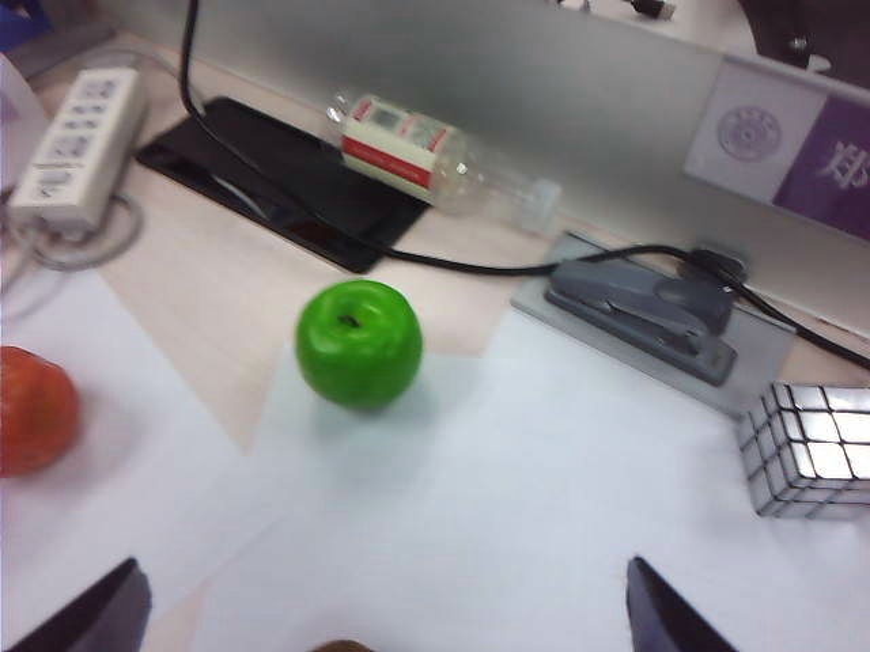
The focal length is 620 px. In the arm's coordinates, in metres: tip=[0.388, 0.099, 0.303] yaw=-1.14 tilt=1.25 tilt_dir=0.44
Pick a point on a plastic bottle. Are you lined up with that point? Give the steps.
Plastic bottle: at (435, 155)
Spot straight below the gripper: below the picture
Gap right in the picture ≈ -0.007 m
Gap up in the picture ≈ 0.377 m
Picture right, in the arm's axes = (cos(yaw), sin(yaw)) = (cos(-1.14), sin(-1.14)) = (0.418, -0.909)
Picture up, in the arm's axes = (-sin(yaw), cos(yaw)) = (0.909, 0.418)
Move = gap right * picture right + gap up * picture up = -0.007 * (0.418, -0.909) + 0.377 * (0.909, 0.418) = (0.340, 0.164) m
Goal = tip + move = (0.388, 0.099) + (0.340, 0.164) = (0.728, 0.263) m
Length of the move = sqrt(0.340^2 + 0.164^2) = 0.377 m
Lined up (within 0.02 m)? 0.377 >= 0.02, so no
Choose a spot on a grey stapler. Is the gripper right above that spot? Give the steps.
Grey stapler: at (639, 310)
Spot straight below the gripper: below the picture
Gap right in the picture ≈ 0.135 m
Gap up in the picture ≈ 0.248 m
Picture right, in the arm's axes = (cos(yaw), sin(yaw)) = (cos(-1.14), sin(-1.14)) = (0.418, -0.909)
Picture up, in the arm's axes = (-sin(yaw), cos(yaw)) = (0.909, 0.418)
Move = gap right * picture right + gap up * picture up = 0.135 * (0.418, -0.909) + 0.248 * (0.909, 0.418) = (0.282, -0.019) m
Goal = tip + move = (0.388, 0.099) + (0.282, -0.019) = (0.670, 0.080) m
Length of the move = sqrt(0.282^2 + (-0.019)^2) = 0.283 m
Lined up (within 0.02 m)? 0.283 >= 0.02, so no
